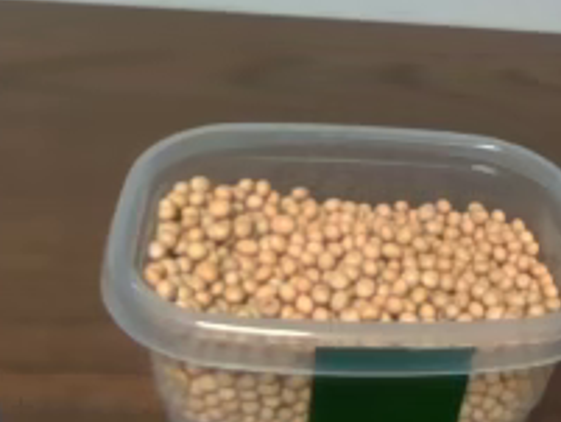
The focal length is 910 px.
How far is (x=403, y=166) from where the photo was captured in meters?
0.344

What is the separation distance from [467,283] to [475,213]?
3.9 centimetres

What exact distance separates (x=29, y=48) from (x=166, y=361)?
13.24 inches

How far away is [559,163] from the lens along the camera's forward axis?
0.472m

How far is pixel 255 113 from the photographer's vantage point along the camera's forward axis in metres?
0.504

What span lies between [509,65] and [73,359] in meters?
0.345

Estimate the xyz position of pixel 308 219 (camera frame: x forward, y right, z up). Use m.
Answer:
(0.330, 0.012, -0.003)

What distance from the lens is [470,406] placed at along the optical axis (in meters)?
0.282

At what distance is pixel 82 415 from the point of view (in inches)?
12.91

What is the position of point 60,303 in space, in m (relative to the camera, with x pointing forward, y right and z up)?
(0.376, -0.083, -0.035)

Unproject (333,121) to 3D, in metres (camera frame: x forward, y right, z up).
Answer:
(0.502, 0.031, 0.050)

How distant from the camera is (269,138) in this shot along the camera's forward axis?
34.3 cm

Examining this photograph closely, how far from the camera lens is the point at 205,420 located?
289mm

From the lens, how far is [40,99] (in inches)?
20.12

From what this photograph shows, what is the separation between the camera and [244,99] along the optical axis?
519mm
